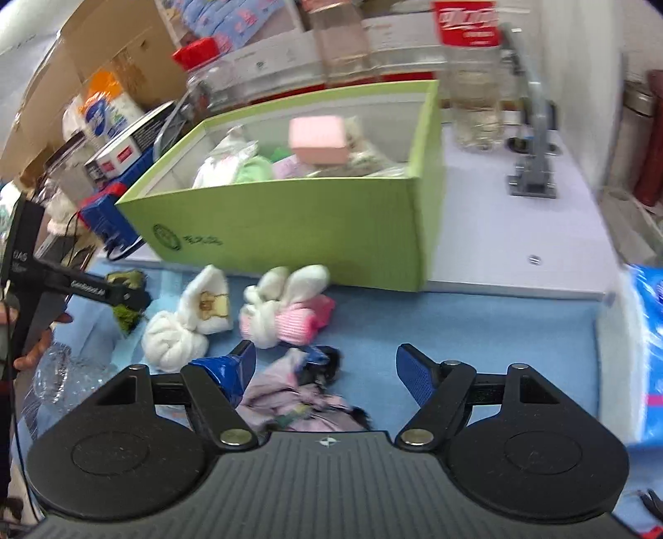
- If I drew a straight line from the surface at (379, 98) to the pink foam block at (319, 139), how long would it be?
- Around 8.8 centimeters.
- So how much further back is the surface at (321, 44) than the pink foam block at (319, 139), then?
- Around 4.6 centimeters.
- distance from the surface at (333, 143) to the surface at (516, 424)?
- Around 20.5 centimeters.
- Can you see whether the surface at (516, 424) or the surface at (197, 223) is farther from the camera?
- The surface at (197, 223).
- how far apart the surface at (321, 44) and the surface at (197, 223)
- Around 22.3 centimeters.
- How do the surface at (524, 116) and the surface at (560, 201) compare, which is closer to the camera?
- The surface at (560, 201).
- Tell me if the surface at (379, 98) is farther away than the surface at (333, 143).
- Yes.
